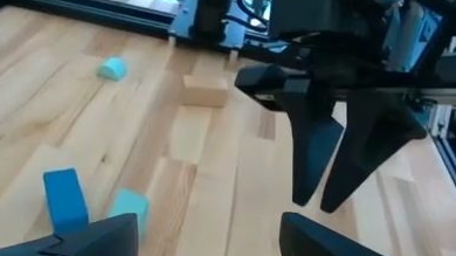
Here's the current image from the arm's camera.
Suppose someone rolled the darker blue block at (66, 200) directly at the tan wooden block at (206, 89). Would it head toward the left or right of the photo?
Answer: right
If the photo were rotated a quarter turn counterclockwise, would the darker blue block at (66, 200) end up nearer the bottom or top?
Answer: bottom
